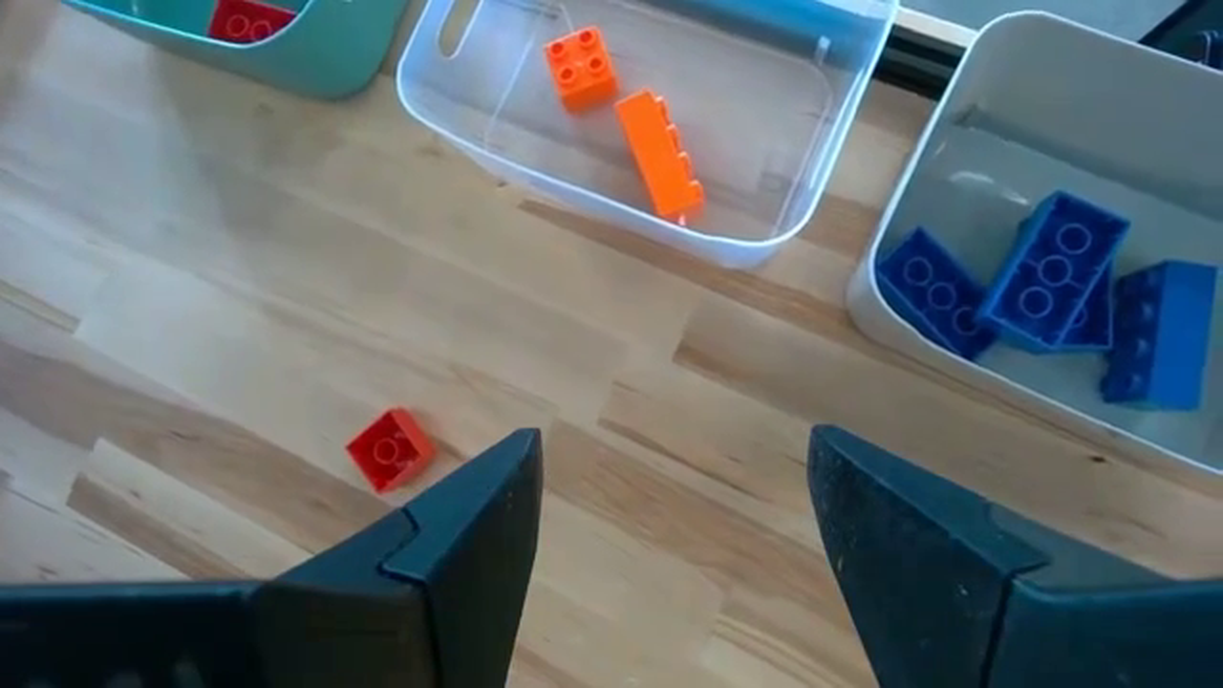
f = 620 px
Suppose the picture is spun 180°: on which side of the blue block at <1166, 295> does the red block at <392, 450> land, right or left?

right

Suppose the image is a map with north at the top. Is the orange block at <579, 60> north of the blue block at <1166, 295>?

yes

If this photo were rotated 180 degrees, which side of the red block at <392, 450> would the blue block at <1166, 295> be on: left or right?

left

